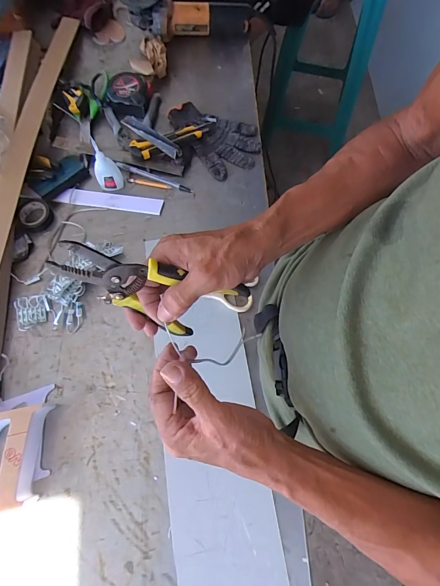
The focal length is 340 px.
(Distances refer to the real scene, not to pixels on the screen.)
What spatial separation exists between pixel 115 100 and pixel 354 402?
2.247ft

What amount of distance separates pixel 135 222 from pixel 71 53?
0.463 metres

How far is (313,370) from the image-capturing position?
12.27 inches

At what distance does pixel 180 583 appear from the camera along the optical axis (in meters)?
0.431

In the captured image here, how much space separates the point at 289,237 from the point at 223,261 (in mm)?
79

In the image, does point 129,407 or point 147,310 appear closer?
point 147,310

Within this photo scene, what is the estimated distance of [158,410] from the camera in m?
0.295

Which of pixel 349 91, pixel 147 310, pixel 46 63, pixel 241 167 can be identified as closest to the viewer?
pixel 147 310

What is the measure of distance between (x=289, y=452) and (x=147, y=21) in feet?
2.785

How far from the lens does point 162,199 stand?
62.1cm

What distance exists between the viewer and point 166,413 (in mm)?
295

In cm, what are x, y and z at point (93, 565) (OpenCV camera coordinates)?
(-16.2, 35.0, 44.0)

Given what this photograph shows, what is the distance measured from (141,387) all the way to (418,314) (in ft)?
1.306

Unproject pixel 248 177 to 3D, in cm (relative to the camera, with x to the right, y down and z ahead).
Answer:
(5.4, -22.0, 64.1)

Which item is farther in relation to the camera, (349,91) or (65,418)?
(349,91)

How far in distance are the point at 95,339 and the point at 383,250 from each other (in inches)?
17.19

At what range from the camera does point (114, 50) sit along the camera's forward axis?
2.492 ft

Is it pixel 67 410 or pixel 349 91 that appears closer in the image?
pixel 67 410

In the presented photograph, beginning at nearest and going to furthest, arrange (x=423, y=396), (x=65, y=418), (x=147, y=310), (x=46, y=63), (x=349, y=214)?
(x=423, y=396)
(x=147, y=310)
(x=349, y=214)
(x=65, y=418)
(x=46, y=63)

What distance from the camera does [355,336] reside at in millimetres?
276

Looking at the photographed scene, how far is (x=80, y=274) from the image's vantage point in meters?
0.282

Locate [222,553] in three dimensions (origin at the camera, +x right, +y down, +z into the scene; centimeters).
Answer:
(0.3, 33.5, 44.2)

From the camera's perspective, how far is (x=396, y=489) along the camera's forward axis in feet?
0.964
